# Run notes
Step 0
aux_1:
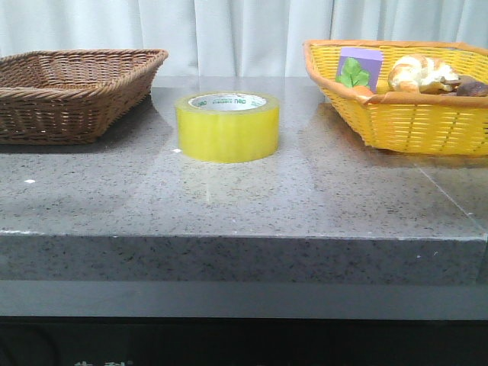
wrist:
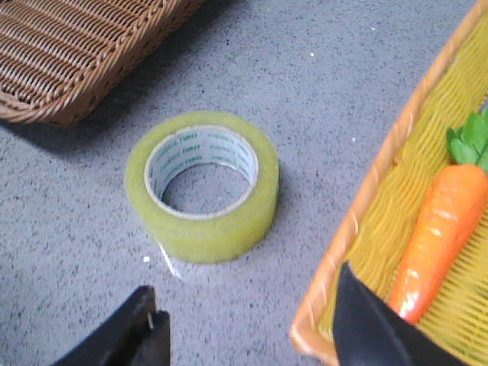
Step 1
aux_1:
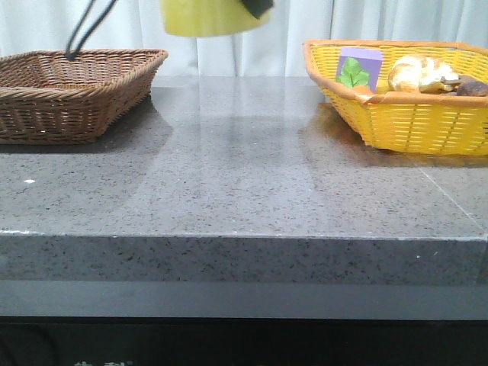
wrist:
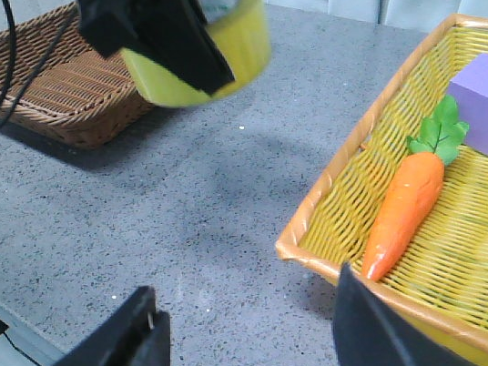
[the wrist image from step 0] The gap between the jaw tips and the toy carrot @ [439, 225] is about 23cm.
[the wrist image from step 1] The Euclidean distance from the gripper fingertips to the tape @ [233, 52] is 22cm.
